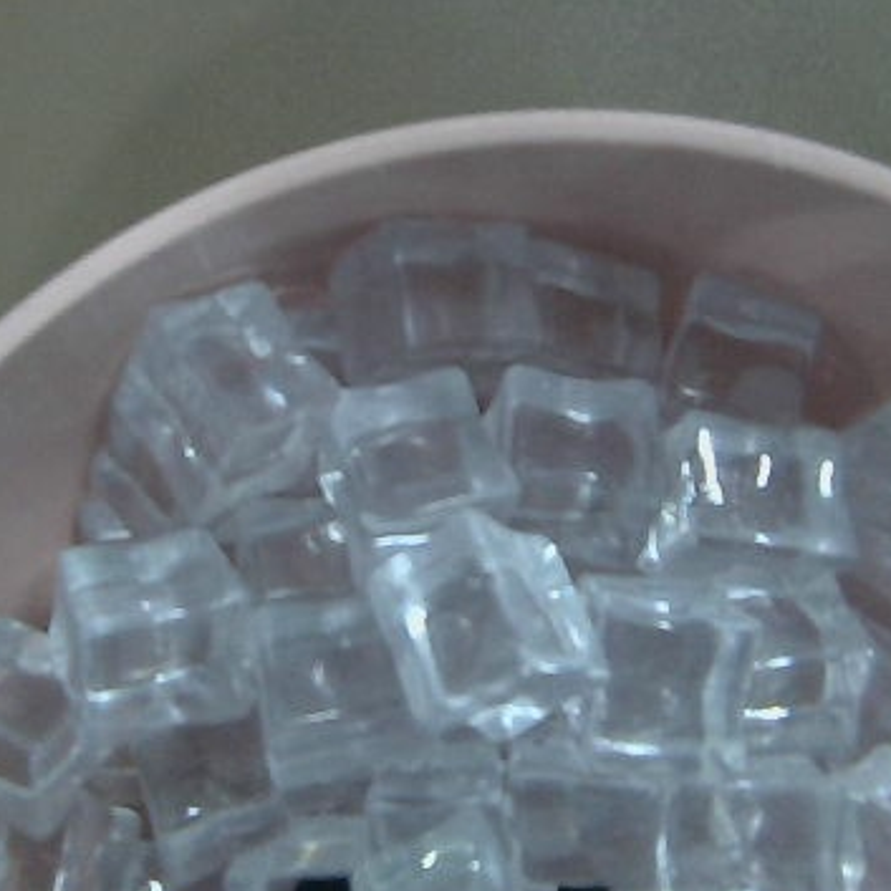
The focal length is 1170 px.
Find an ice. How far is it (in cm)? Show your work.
Position in the image: (478, 607)
Edge pixels: (434, 531), (531, 725)
Span in the image = √((531 − 434)² + (725 − 531)²) = 217 px
True span ≈ 3.1 cm
Depth = focal length × true span ÷ span in the image = 1170 × 3.1 ÷ 217 = 16.7 cm
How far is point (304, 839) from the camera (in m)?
0.166
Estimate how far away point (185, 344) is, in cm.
16.0
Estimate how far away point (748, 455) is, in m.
0.169
